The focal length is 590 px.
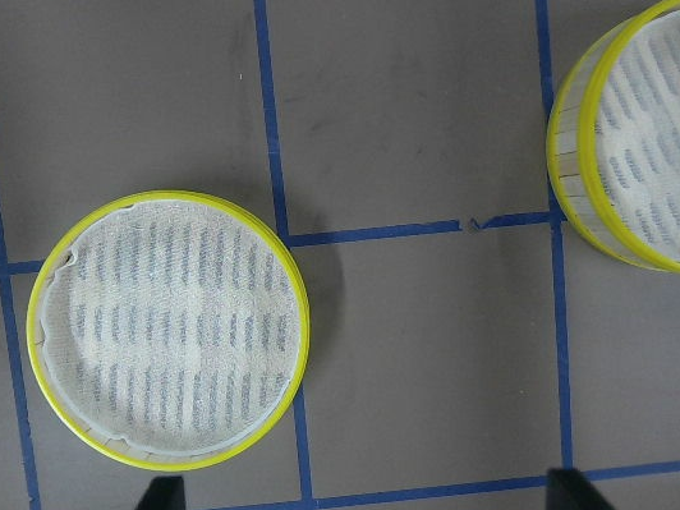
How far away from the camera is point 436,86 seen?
0.51m

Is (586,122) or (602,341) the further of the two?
(602,341)

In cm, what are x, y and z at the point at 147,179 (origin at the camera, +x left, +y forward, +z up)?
(16.5, 50.2, 6.5)

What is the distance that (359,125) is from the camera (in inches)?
20.03

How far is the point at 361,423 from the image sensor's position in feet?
1.74

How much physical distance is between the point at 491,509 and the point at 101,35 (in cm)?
54.1

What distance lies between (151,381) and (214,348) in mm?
59

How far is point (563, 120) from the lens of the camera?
496 mm

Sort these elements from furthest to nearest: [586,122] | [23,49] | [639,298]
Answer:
[639,298], [23,49], [586,122]

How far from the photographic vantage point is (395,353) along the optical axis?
52.6 cm

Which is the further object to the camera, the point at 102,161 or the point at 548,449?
the point at 548,449

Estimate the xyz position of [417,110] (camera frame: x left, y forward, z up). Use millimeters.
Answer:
(-66, 511, 124)

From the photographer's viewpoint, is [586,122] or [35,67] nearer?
[586,122]

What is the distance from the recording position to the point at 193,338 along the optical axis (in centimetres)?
48.8

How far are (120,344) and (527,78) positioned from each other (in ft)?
1.35

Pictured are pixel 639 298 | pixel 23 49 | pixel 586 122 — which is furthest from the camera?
pixel 639 298

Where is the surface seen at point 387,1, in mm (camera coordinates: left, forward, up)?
(-40, 502, 213)

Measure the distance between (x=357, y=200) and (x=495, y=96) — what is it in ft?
0.49

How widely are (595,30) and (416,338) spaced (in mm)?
308

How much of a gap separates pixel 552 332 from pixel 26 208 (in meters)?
0.47

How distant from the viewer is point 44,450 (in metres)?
0.52

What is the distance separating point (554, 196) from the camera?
52.5 cm

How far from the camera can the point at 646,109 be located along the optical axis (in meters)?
0.50
